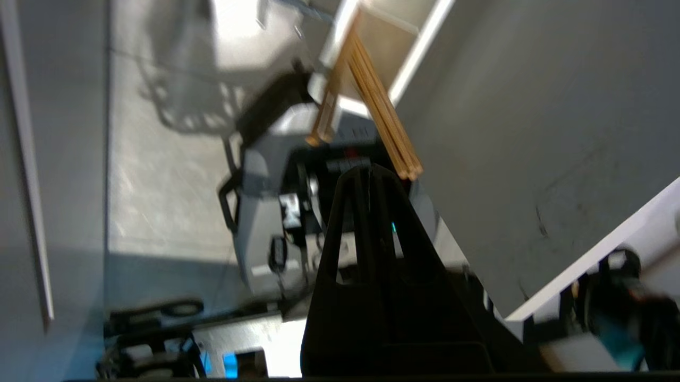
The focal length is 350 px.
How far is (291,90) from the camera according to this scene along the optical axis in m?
0.741

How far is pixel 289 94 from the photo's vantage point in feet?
2.410

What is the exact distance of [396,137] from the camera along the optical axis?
0.901ft
